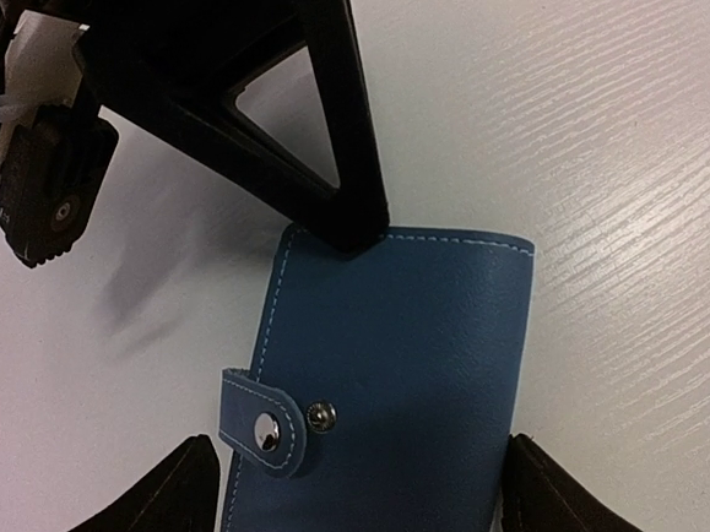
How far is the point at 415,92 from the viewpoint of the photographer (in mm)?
132

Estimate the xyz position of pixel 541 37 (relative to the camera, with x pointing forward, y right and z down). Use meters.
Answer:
(0.116, 0.063, -0.076)

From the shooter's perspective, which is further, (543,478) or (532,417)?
(532,417)

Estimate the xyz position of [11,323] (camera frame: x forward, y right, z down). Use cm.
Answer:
(23.5, -25.3, 4.5)

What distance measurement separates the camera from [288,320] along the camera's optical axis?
114 millimetres

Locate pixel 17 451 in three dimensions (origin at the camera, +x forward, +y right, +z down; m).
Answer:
(0.207, -0.235, 0.133)

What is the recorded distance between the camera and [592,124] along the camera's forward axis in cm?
10.5

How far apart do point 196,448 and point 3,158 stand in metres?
0.110

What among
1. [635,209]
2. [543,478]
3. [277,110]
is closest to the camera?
[543,478]

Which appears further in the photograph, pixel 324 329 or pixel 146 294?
pixel 146 294

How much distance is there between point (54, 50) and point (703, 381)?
19.6 centimetres

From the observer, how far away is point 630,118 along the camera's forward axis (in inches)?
3.93

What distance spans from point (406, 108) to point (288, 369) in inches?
3.56

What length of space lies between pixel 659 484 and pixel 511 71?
13.0cm

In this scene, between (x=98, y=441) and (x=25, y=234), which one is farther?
(x=98, y=441)

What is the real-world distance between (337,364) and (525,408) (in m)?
0.051

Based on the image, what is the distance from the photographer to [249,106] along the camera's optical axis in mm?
164

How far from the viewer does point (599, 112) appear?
0.105 m

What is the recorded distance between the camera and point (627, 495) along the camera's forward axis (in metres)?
0.082

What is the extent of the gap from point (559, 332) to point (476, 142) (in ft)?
0.199

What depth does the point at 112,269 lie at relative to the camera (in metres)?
0.183

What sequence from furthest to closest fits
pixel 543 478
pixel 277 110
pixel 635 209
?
pixel 277 110 > pixel 635 209 > pixel 543 478

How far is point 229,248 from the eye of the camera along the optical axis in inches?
5.96
